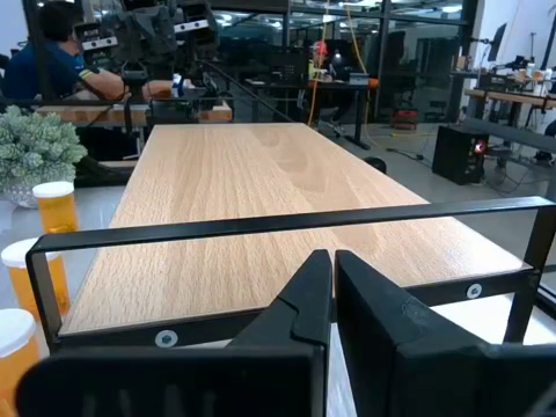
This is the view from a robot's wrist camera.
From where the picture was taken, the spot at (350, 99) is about 177 in away.
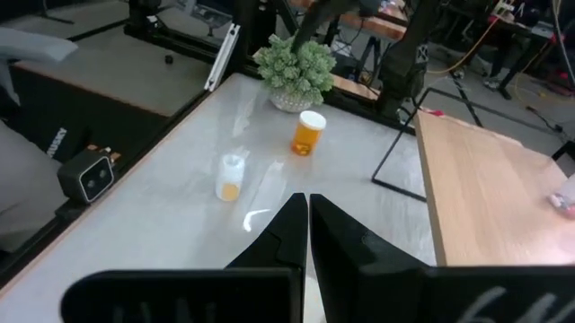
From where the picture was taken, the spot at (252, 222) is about 15 in away.
